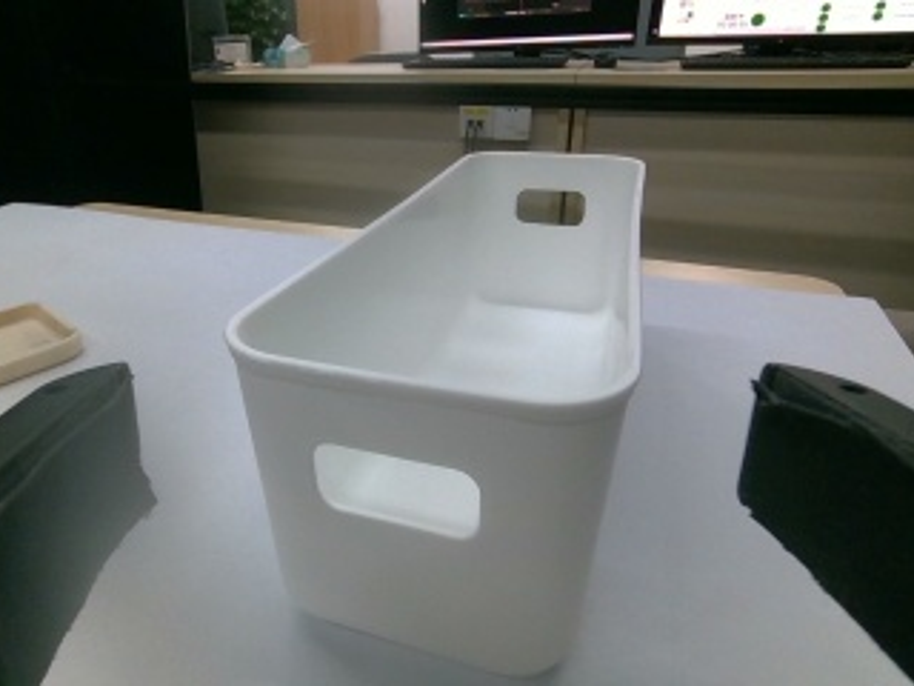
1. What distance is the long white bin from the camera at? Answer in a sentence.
I'd estimate 12.8 cm.
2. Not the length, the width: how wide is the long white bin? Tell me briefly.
roughly 8.8 cm
